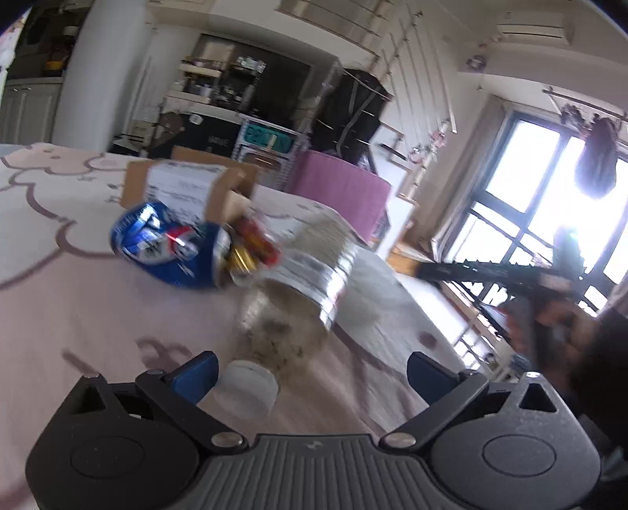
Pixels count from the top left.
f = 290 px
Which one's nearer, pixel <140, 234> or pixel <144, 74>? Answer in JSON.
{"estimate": "pixel <140, 234>"}
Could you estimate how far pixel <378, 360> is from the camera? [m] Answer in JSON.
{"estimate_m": 0.251}
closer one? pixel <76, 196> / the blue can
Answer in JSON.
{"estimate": "blue can"}
